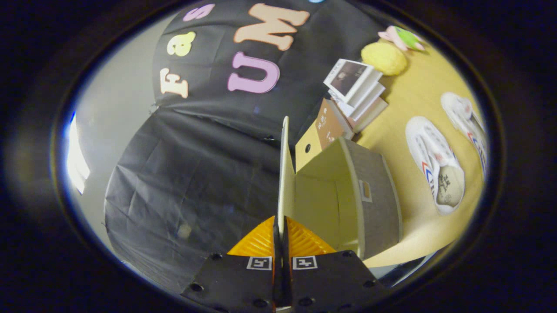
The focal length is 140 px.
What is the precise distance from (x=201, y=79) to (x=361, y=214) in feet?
3.700

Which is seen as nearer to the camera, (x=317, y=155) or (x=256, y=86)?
(x=317, y=155)

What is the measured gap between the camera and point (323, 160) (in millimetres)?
358

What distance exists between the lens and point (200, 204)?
0.713m

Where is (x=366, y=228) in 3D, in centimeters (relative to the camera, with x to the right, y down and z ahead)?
(12.2, 11.1, 15.9)

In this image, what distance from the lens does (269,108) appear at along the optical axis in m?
0.923

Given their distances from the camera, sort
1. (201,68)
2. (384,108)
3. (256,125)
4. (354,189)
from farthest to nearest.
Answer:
(256,125) → (201,68) → (384,108) → (354,189)

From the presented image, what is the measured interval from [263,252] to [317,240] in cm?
4.1

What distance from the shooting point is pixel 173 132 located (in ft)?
2.718

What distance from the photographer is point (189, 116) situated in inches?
36.10

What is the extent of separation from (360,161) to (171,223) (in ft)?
3.136

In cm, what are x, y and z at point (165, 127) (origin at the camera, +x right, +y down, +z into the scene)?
(-91.8, -31.6, 81.2)

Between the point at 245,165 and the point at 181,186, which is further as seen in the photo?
the point at 245,165

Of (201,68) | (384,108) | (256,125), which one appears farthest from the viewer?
(256,125)

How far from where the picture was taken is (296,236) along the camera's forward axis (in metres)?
0.097

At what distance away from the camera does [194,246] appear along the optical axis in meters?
0.553

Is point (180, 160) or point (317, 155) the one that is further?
point (180, 160)

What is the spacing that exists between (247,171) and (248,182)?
0.088 meters

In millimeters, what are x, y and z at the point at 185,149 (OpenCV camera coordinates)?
(-669, -97, 819)

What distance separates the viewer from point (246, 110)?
94.1cm

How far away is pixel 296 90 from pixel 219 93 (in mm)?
530

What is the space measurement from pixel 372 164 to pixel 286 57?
0.768 m

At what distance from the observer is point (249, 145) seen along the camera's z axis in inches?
40.42
